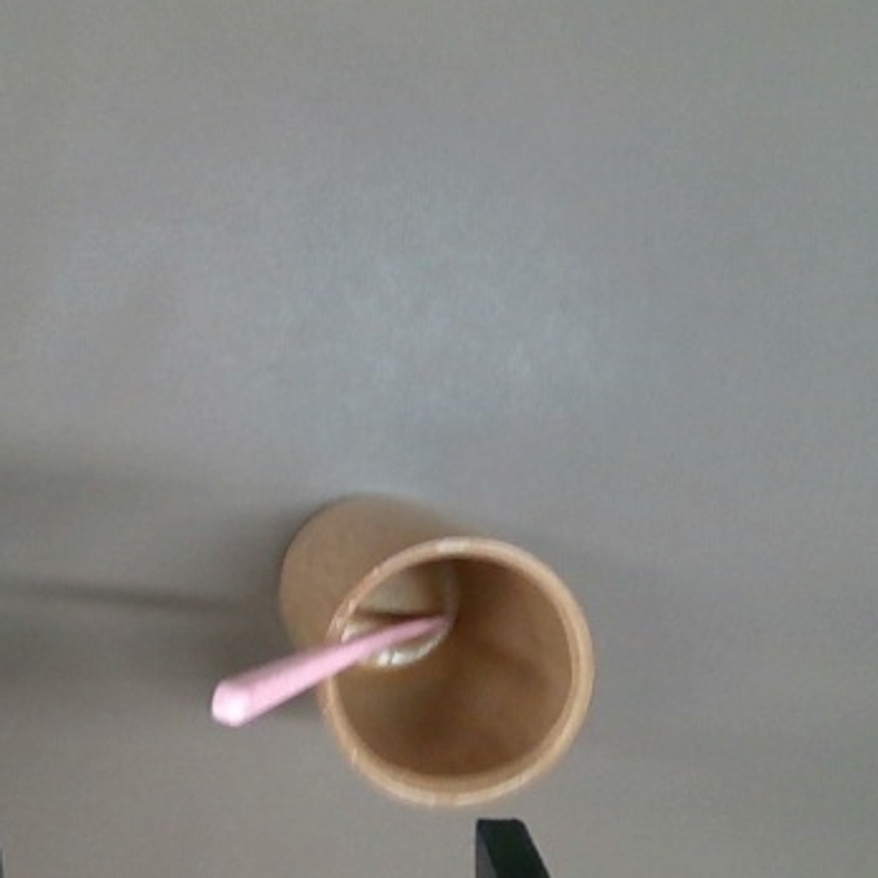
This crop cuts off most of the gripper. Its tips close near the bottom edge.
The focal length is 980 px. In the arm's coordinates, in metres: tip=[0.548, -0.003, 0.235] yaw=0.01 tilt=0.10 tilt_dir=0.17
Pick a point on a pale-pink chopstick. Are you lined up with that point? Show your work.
Pale-pink chopstick: at (241, 697)
Where the gripper would land: (216, 591)
Offset right in the image ≈ 0.003 m
Offset up in the image ≈ 0.012 m (as if seen from straight overhead; perspective puts the point's pixel below the landing spot)
Image right, in the arm's axes = (cos(yaw), sin(yaw)) = (cos(0.01), sin(0.01)) = (1.000, 0.010)
Image up, in the arm's axes = (-sin(yaw), cos(yaw)) = (-0.010, 1.000)
Move = offset right × image right + offset up × image up = 0.003 × (1.000, 0.010) + 0.012 × (-0.010, 1.000) = (0.003, 0.012) m
Goal = tip + move = (0.548, -0.003) + (0.003, 0.012) = (0.551, 0.009) m
Length of the move = √(0.003² + 0.012²) = 0.012 m
Lined up (within 0.02 m)? 0.012 < 0.02, so yes
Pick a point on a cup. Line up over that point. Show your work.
Cup: at (461, 714)
Where the gripper would land: (216, 591)
Offset right in the image ≈ 0.084 m
Offset up in the image ≈ -0.034 m
Image right, in the arm's axes = (cos(yaw), sin(yaw)) = (cos(0.01), sin(0.01)) = (1.000, 0.010)
Image up, in the arm's axes = (-sin(yaw), cos(yaw)) = (-0.010, 1.000)
Move = offset right × image right + offset up × image up = 0.084 × (1.000, 0.010) + (-0.034) × (-0.010, 1.000) = (0.084, -0.033) m
Goal = tip + move = (0.548, -0.003) + (0.084, -0.033) = (0.632, -0.036) m
Length of the move = √(0.084² + (-0.033)²) = 0.090 m
Already lined up (within 0.02 m)? 0.090 ≥ 0.02, so no
